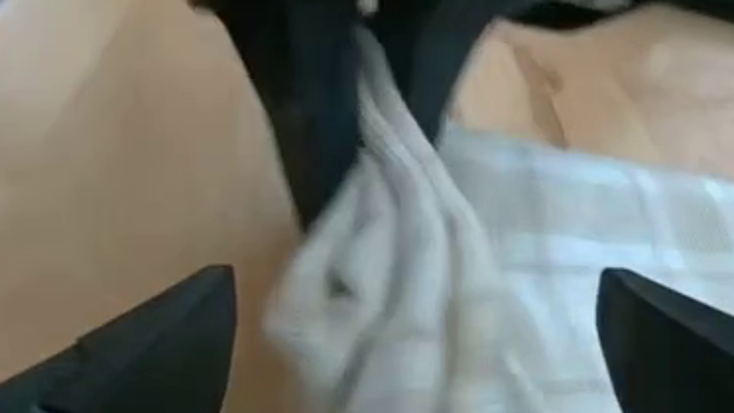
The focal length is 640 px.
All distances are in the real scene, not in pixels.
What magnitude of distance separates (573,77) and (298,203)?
210mm

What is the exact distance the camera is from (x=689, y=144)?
28.9 cm

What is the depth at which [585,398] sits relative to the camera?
161mm

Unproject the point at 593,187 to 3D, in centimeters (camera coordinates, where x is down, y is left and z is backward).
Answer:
(-0.7, -7.8, -22.1)

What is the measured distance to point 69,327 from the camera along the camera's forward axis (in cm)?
14.7

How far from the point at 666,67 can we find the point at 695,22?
0.310 feet

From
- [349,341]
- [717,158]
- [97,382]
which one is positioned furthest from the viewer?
[717,158]

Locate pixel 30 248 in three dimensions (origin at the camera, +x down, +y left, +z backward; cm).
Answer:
(1.1, 8.4, -15.9)

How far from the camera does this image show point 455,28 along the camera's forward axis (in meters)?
0.150

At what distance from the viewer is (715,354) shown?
77 mm

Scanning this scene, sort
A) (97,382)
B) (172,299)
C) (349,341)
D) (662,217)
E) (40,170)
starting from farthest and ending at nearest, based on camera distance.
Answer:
(662,217), (40,170), (349,341), (172,299), (97,382)

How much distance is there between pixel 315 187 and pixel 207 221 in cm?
5.4

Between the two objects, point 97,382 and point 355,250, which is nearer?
point 97,382

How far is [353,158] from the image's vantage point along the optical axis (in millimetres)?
143

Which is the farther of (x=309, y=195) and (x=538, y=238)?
(x=538, y=238)

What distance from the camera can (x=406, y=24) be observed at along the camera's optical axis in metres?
0.145

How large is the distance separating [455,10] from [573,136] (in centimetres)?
13.8

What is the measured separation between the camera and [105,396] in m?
0.064

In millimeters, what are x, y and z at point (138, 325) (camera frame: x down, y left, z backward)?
(15, 28, -79)

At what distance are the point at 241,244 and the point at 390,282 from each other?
0.057 metres

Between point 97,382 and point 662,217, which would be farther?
point 662,217

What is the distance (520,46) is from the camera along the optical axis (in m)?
0.319

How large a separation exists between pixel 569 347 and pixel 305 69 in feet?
0.335
